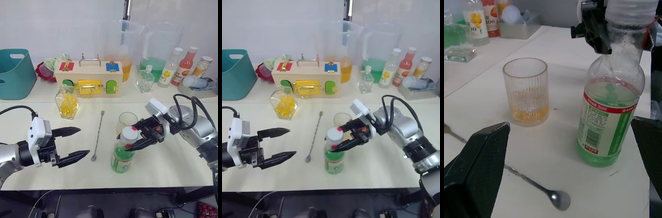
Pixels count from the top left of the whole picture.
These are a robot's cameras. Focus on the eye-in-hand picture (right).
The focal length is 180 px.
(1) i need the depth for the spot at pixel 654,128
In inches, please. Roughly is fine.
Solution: Roughly 3 in.
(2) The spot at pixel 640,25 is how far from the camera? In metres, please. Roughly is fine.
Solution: Looks like 0.15 m.
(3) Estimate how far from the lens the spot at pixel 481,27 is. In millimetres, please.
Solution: Depth: 555 mm.
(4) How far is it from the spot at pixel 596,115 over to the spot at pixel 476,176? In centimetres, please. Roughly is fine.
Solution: 16 cm
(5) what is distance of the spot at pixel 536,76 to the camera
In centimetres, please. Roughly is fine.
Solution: 25 cm, roughly.
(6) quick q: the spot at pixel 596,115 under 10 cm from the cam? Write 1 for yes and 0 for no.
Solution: 0
